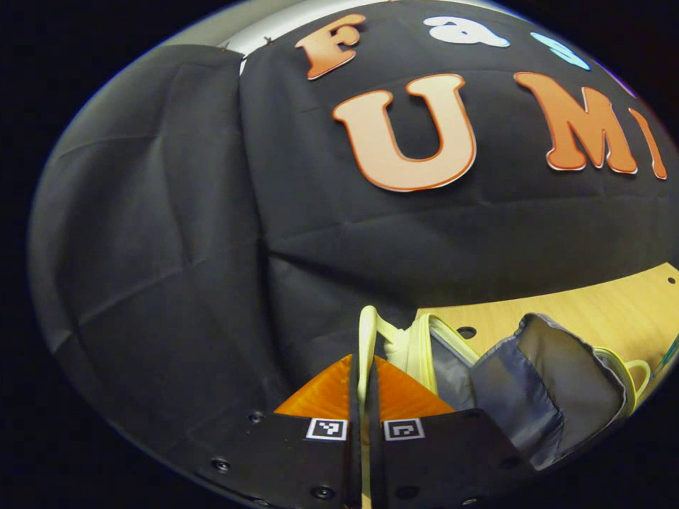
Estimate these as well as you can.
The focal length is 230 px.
What's the distance from my viewpoint to the point at (448, 301) (centimetres)? A rough figure will do.
Approx. 65 cm.
Estimate depth: the point at (309, 394). Measure in centimetres. A rough figure will do.
Approx. 9 cm.
depth from camera for the point at (341, 338)
Measure in centimetres. A rough figure will do.
Approx. 72 cm.
So how far away from us is the point at (350, 299) in this picture (centimetres)? A rough figure will do.
Approx. 72 cm.
How far is the point at (287, 338) from me, looking through this camera (centimetres)? A rough figure will do.
Approx. 66 cm.
depth of the point at (239, 240)
Measure in centimetres. A rough figure will do.
Approx. 57 cm.
If you stretched a string from the point at (448, 301) straight to the point at (287, 338), how long would it be (centimetres)? A rough figure will do.
Approx. 53 cm.
